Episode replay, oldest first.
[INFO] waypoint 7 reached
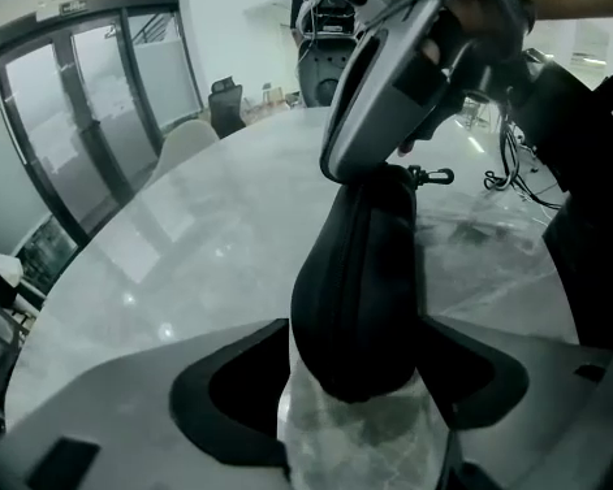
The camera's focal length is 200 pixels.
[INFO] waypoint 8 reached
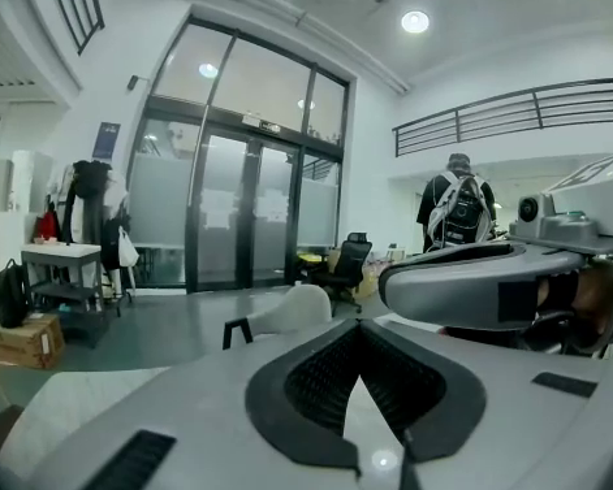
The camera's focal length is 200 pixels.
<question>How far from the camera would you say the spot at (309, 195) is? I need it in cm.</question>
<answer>around 342.6 centimeters</answer>
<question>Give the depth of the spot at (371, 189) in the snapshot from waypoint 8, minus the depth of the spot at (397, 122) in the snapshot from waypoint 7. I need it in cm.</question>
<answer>352.0 centimeters</answer>
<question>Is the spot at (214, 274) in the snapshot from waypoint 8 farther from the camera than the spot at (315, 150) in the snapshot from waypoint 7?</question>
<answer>yes</answer>
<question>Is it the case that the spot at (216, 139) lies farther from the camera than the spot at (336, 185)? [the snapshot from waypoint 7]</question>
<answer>yes</answer>
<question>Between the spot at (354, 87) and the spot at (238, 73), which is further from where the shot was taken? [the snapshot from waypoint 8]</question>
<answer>the spot at (354, 87)</answer>
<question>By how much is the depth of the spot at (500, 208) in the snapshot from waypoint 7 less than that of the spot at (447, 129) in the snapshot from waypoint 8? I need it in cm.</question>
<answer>253.6 centimeters</answer>
